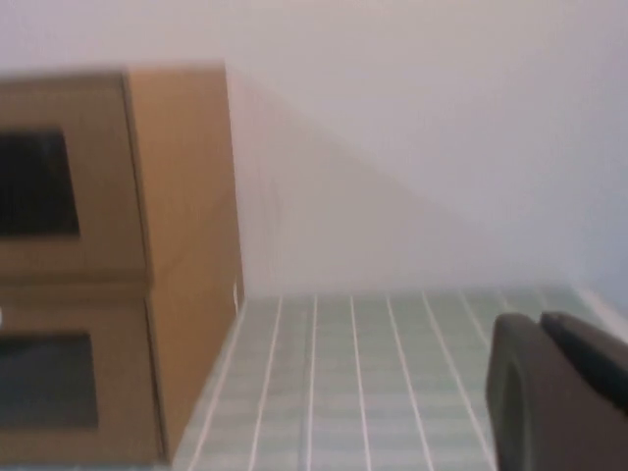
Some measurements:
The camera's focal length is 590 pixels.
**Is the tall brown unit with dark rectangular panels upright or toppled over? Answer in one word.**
Upright

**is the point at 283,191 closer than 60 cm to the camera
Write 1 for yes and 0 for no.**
0

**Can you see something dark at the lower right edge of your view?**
Yes, a dark, blurry shape with rounded ends is at the lower right edge.

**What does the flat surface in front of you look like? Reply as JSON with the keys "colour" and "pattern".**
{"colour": "pale grey-green", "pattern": "light lines running away from the camera"}

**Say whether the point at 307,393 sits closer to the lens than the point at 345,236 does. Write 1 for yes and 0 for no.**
1

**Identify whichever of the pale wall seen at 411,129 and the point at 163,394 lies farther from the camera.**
pale wall seen at 411,129

